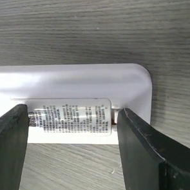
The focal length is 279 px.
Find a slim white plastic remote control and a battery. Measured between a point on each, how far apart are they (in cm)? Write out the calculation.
Slim white plastic remote control: at (42, 87), depth: about 14.9 cm
Battery: at (71, 118), depth: about 14.9 cm
Offset across the image: about 2.2 cm
Depth offset = 14.9 - 14.9 = 0.0 cm
Straight-line distance = sqrt(offset across the image^2 + depth offset^2) = sqrt(2.2^2 + 0.0^2) = 2.2 cm
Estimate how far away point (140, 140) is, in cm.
9.6
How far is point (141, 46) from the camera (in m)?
0.154
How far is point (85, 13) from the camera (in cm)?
17.1
